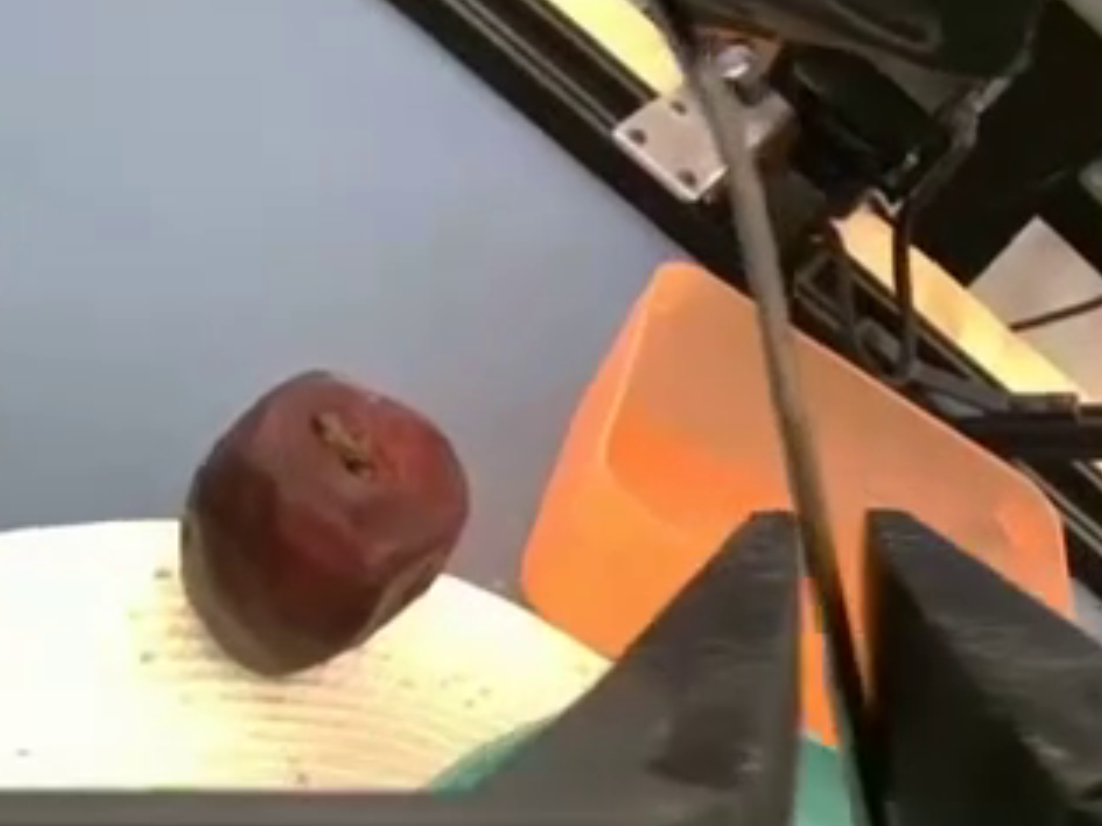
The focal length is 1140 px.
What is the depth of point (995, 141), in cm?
82.5
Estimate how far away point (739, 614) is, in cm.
8.1
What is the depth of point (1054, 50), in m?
0.781
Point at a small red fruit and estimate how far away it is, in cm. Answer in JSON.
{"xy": [323, 516], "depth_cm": 24.7}
